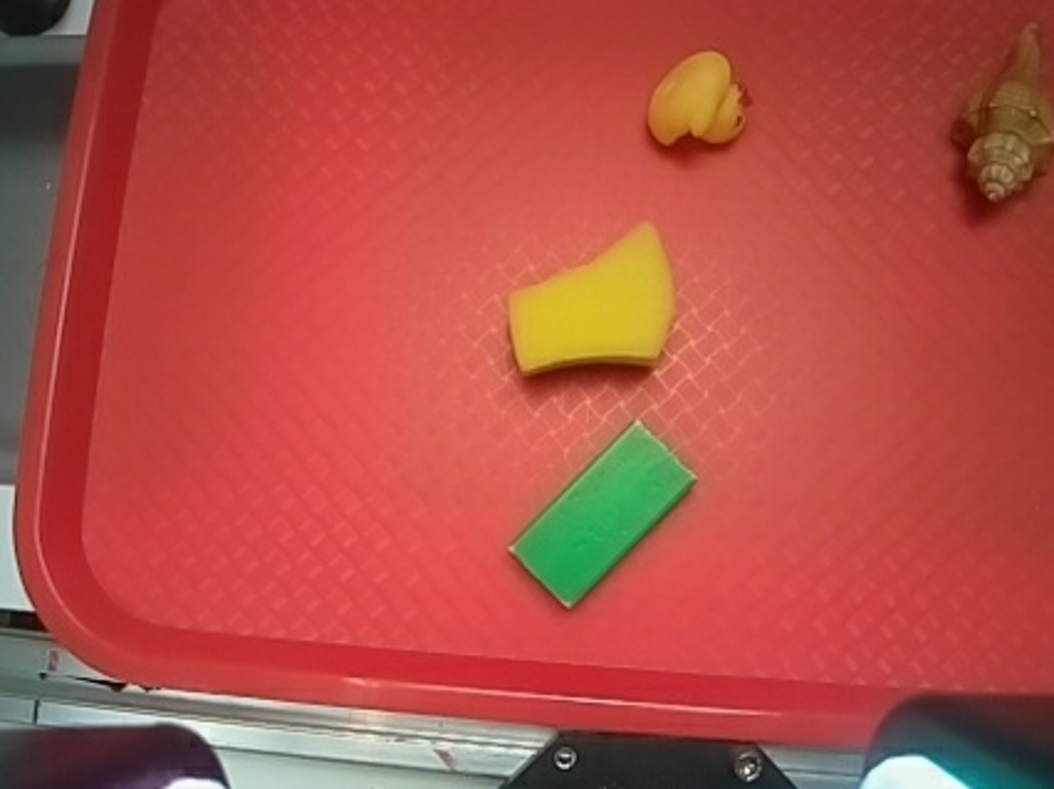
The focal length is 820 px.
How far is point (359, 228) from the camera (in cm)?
29.5
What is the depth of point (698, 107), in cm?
27.1
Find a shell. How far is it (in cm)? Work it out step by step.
Location: (1005, 127)
Edges: (961, 125), (1053, 107)
Apparent span = sqrt((1053 - 961)^2 + (125 - 107)^2) = 94 px
Real span: about 3.0 cm
Depth = focal length * real span / apparent span = 820 * 3.0 / 94 = 26.2 cm
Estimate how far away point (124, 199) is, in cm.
29.8
